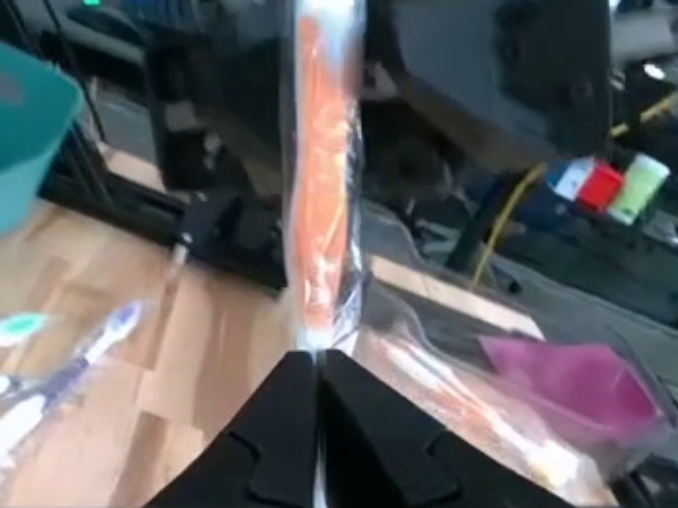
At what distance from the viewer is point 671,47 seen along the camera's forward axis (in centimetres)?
17.3

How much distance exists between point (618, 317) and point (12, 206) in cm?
394.6

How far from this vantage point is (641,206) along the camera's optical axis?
7.456ft

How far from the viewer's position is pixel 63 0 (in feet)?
2.842

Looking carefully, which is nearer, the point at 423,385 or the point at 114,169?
the point at 423,385

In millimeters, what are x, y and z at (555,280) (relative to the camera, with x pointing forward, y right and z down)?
(3895, 1256, 157)

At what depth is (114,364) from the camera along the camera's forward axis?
40.6 cm

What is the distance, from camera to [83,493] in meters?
0.313

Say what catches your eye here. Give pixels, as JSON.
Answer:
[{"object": "orange-handled toothbrush", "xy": [321, 108]}]

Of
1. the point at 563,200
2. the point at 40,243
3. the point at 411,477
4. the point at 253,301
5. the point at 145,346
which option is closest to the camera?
the point at 411,477

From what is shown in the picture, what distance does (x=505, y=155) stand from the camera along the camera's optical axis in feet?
0.552

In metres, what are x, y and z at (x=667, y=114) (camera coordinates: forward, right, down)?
(0.186, 0.089, -0.038)

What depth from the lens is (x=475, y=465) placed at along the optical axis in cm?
6.7

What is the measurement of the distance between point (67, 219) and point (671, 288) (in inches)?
159.29

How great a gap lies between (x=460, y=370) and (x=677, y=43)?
373mm

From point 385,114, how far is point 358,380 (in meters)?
0.126

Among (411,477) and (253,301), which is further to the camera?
(253,301)

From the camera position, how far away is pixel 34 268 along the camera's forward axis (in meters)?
0.454
